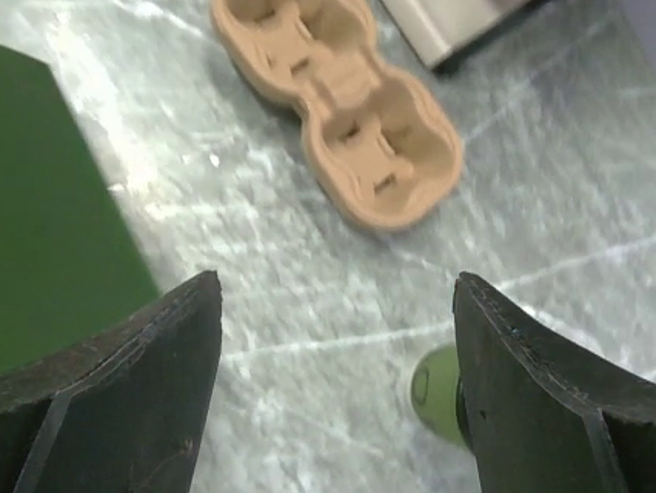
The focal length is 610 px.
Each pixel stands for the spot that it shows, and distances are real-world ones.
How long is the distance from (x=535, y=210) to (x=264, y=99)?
254 mm

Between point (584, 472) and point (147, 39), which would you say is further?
point (147, 39)

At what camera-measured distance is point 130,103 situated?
0.43 meters

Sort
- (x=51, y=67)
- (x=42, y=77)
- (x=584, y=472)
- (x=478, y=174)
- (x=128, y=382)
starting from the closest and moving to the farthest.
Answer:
(x=584, y=472) < (x=128, y=382) < (x=42, y=77) < (x=51, y=67) < (x=478, y=174)

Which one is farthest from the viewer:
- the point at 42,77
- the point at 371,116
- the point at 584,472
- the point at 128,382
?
the point at 371,116

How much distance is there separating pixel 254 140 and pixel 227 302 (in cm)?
12.1

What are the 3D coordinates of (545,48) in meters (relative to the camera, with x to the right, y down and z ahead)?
(0.208, -0.188, 0.555)

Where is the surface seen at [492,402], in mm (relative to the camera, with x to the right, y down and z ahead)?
(29, 27, 105)

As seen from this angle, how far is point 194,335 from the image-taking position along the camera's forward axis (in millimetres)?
124

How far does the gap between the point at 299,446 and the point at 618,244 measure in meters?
0.34

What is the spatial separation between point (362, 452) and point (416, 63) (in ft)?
1.03

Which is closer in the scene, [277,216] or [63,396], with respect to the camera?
[63,396]

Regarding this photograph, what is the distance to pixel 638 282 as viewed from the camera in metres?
0.55

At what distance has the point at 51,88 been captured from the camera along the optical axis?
0.39m

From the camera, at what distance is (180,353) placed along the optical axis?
0.375ft

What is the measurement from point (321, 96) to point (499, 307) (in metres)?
0.33

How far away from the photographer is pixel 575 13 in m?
0.57

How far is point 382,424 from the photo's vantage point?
0.45m

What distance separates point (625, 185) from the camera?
562mm

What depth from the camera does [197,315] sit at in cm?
12.6

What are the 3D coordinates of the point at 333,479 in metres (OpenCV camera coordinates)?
(0.004, 0.164, 0.438)

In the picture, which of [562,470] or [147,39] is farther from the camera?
[147,39]

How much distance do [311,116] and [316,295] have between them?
13.2 cm
